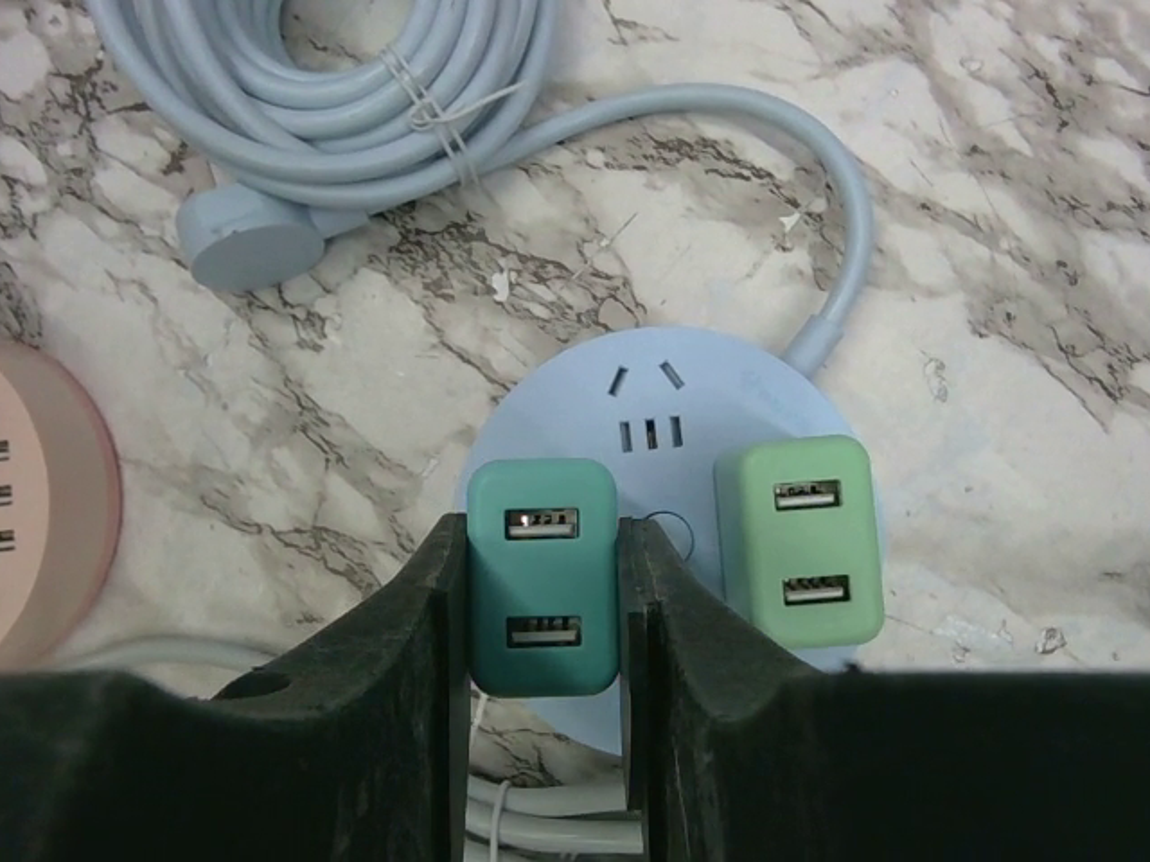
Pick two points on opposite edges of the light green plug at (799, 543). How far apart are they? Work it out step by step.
Physical span ≈ 3.9 cm
Endpoints: (788, 441), (811, 646)
Span in pixels = √((811 − 788)² + (646 − 441)²) = 206 px
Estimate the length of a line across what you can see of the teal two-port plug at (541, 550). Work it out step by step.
Physical span ≈ 3.9 cm
Endpoints: (540, 458), (544, 695)
Span in pixels = √((544 − 540)² + (695 − 458)²) = 237 px
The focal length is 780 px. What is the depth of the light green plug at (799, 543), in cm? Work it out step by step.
Distance = focal length × physical span / span in pixels = 780 × 3.9 / 206 = 14.8 cm
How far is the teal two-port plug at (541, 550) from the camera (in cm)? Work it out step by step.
Distance = focal length × physical span / span in pixels = 780 × 3.9 / 237 = 12.8 cm
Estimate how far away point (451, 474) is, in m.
0.227
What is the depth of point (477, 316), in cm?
22.9
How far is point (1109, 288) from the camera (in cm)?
21.9
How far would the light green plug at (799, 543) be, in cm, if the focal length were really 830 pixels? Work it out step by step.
Distance = focal length × physical span / span in pixels = 830 × 3.9 / 206 = 15.7 cm
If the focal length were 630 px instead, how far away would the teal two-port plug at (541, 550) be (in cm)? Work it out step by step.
Distance = focal length × physical span / span in pixels = 630 × 3.9 / 237 = 10.4 cm
